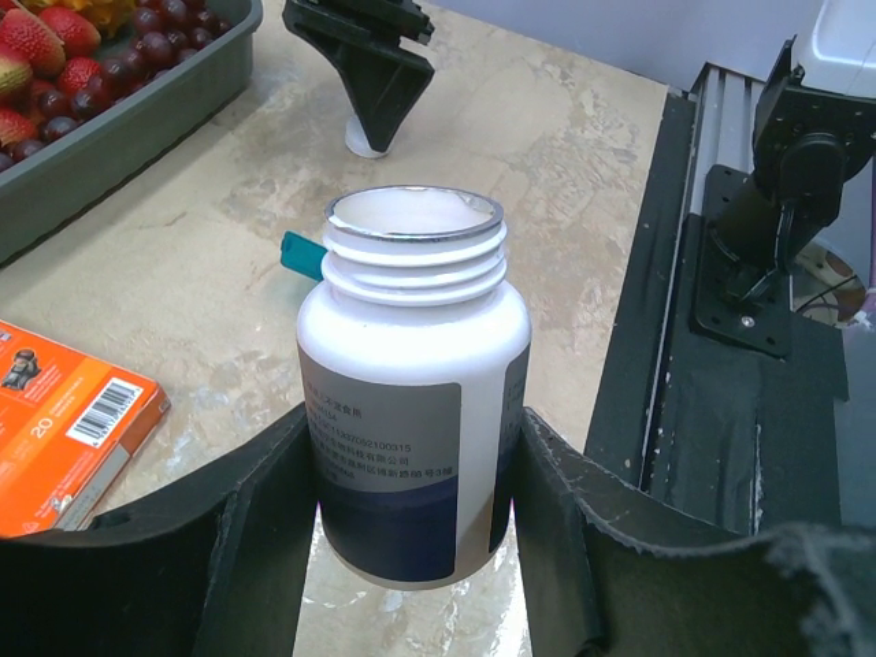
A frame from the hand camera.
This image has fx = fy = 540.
[request] What would you say the width of the white bottle @ (x=415, y=329) is, in metres? A rough figure will do.
[reply] 0.05 meters
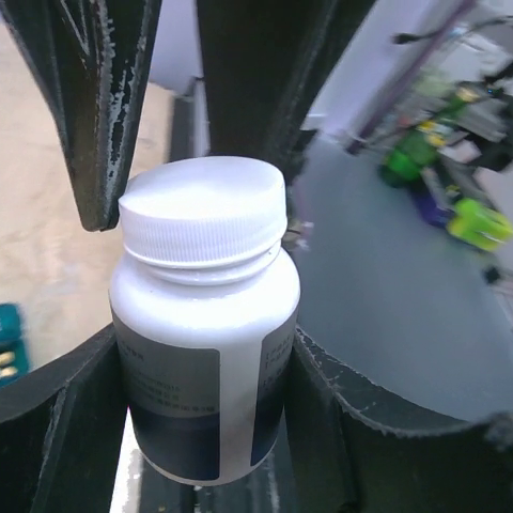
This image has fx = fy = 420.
[request] What would you say the width of the white pill bottle @ (x=205, y=289) is, in metres? A rough figure will do.
[reply] 0.04 meters
